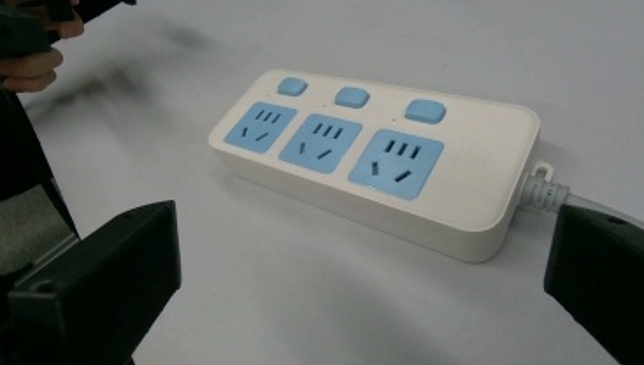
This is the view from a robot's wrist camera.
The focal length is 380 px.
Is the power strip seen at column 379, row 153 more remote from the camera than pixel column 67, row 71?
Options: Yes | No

No

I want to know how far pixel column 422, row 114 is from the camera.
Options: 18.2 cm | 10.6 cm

18.2 cm

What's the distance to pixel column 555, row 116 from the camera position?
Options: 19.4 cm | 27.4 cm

19.4 cm

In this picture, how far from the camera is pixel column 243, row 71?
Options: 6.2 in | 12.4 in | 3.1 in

12.4 in

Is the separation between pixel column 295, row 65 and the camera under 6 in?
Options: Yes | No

No

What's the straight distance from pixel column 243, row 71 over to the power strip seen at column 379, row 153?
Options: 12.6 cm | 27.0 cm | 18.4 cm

18.4 cm

